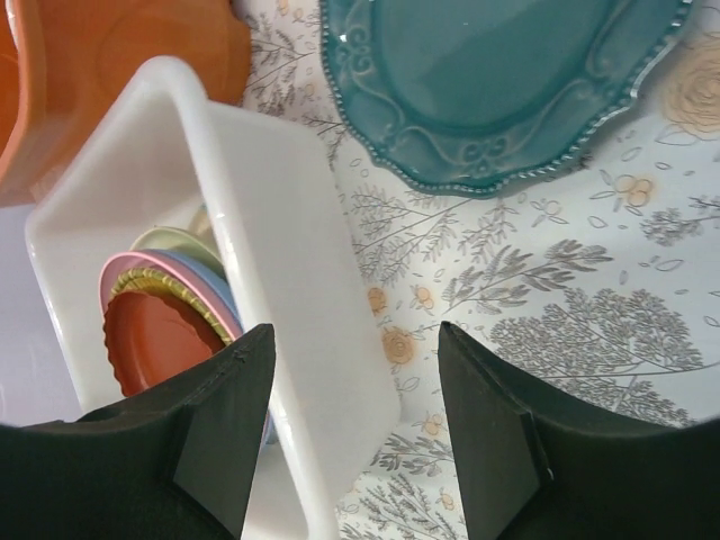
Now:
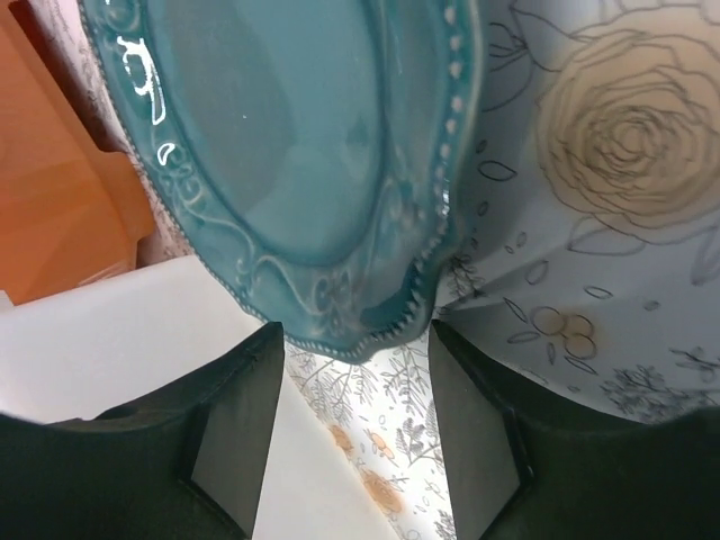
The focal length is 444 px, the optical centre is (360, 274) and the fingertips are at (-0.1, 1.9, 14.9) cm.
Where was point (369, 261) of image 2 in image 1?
[535, 128]
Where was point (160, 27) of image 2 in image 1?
out of view
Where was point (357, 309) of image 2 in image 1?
[511, 157]
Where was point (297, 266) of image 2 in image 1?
[445, 136]
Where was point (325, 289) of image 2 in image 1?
[474, 149]
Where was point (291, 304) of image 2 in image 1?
[434, 159]
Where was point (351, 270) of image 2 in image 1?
[510, 136]
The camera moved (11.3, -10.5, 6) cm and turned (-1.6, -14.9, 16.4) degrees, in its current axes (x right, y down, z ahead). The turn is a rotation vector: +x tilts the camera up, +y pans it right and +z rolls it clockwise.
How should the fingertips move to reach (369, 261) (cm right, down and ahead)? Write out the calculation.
Match in image 1: (535, 128)
Lens distortion: small
With the camera's turn undone = (535, 128) rotated by (1.6, 14.9, -16.4) degrees = (627, 24)
Disparity in x = 627 − 369 = 258 px
Pixels from centre = 627 − 360 = 267 px
Depth = (focal length × move right − pixels from centre × move ahead) ÷ disparity = (444 × 11.3 − 267 × 6) ÷ 258 = (5017.2 − 1602) ÷ 258 = 3415.2 ÷ 258 = 13.2 cm
Right of the camera = (x − centre x) × depth ÷ focal length = (369 − 360) × 13.2 ÷ 444 = 0.3 cm
Down from the camera = (y − centre y) × depth ÷ focal length = (261 − 274) × 13.2 ÷ 444 = -0.4 cm
Offset = (right, down, depth) − fingertips = (0.3, -0.4, 13.2) − (-0.1, 1.9, 14.9) = (0.4, -2.3, -1.7) cm
Would closing now pinch that exact spot? no
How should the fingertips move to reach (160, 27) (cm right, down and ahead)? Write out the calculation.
Match in image 1: out of view, so can't triangulate
Depth by eye ≈ 17.5 cm
Right of the camera ≈ -8.0 cm
Down from the camera ≈ -9.9 cm
Offset = (right, down, depth) − fingertips = (-8.0, -9.9, 17.5) − (-0.1, 1.9, 14.9) = (-7.9, -11.8, 2.6) cm
Would closing now pinch that exact spot? no
